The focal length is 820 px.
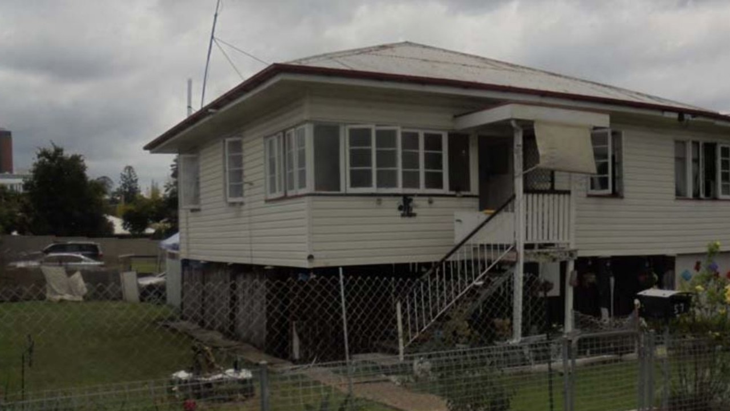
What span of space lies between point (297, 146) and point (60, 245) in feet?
91.2

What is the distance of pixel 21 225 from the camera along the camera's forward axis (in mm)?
49250

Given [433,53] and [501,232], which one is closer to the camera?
[501,232]

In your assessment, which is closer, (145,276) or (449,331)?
(449,331)

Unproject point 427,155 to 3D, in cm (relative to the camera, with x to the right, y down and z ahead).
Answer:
(101, -81, 1323)

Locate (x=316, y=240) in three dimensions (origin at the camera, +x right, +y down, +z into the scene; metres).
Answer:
(-0.73, 0.52, 12.30)

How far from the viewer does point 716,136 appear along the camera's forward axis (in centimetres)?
1697

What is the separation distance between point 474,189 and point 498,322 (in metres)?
2.45

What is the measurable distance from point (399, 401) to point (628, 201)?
9406 mm

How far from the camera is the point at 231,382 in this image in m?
6.04

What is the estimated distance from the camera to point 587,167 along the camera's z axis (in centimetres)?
1260

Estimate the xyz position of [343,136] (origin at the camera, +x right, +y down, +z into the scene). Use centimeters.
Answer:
(-33, -106, 1252)

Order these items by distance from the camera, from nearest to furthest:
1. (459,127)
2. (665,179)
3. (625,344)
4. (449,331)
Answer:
1. (625,344)
2. (449,331)
3. (459,127)
4. (665,179)

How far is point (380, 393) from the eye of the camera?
7199 mm

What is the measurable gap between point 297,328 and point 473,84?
4754 millimetres

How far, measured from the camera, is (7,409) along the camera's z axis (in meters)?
4.74

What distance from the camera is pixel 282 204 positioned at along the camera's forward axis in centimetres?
1329

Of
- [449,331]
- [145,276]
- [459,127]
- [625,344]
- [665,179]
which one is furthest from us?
[145,276]

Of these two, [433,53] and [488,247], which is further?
[433,53]

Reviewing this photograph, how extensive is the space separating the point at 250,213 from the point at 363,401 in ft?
28.5

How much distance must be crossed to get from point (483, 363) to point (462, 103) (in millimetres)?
7649

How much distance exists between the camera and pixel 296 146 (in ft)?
41.5

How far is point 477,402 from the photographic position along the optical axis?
6.26 metres
